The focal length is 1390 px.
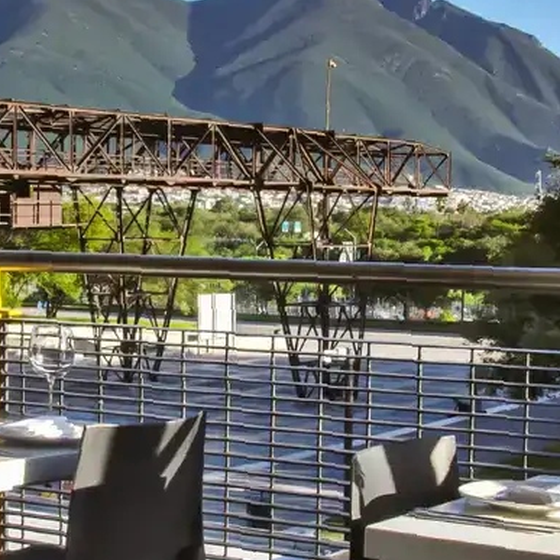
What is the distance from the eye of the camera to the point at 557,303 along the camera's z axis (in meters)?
22.7

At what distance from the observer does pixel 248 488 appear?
3.62m

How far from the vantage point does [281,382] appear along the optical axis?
11.1 ft

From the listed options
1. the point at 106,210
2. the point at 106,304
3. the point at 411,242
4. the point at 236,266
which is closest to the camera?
the point at 236,266

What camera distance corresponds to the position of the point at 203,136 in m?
34.2

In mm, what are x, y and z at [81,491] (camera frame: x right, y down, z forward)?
(-405, 431, 2832)

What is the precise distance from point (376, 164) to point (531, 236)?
48.9ft

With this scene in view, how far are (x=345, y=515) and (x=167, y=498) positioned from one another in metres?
0.66

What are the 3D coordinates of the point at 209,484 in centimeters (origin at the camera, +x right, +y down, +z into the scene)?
(-18, 51, 346)

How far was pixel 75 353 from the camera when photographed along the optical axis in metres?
3.49

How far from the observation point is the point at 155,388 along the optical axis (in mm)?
3663

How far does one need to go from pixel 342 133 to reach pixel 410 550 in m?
36.8

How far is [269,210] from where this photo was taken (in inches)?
3115

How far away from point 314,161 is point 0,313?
110ft

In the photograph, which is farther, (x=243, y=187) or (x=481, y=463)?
(x=243, y=187)

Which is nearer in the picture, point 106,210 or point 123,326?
point 123,326

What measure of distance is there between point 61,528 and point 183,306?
52664mm

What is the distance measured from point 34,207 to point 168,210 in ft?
13.7

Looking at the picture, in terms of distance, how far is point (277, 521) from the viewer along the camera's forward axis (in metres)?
3.44

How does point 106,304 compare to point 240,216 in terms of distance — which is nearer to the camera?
point 106,304

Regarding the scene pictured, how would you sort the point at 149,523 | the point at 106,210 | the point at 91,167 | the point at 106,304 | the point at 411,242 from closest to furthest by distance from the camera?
the point at 149,523 → the point at 91,167 → the point at 106,304 → the point at 106,210 → the point at 411,242

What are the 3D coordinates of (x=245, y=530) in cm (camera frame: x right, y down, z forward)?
(-9, 65, 364)

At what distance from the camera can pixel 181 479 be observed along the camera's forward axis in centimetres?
305
